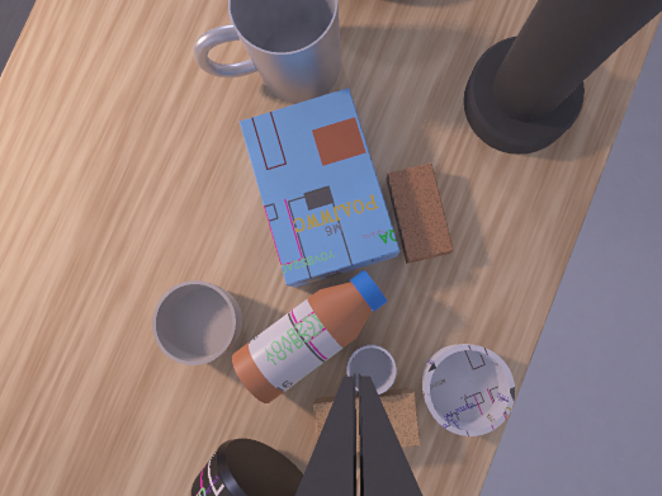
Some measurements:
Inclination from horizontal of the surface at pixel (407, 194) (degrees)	0
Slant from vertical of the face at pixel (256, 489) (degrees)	0
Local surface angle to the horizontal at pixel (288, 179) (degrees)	0
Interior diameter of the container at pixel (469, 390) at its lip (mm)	57
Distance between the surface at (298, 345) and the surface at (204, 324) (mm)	92
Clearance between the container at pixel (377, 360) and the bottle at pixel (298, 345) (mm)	7
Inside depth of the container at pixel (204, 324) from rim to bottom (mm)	21
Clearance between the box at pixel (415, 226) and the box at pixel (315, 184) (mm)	6
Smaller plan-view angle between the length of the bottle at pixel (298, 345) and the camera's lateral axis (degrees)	36
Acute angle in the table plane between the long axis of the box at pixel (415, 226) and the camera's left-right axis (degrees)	78
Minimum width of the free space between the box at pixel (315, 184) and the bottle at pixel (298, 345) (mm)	5
